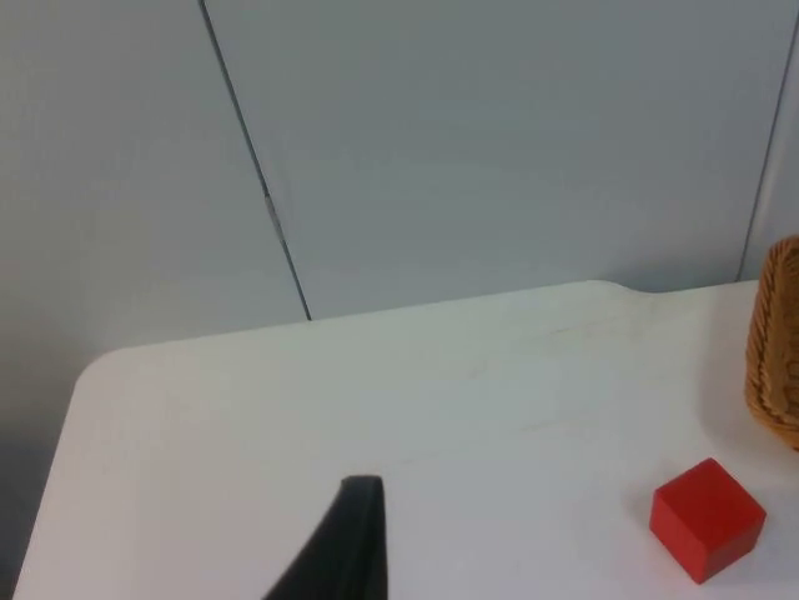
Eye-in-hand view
1. Tell me if the red cube is wider than 4 cm.
Yes
2. Estimate depth: the red cube. Use centimetres. Round it. Leave out the unit.
47
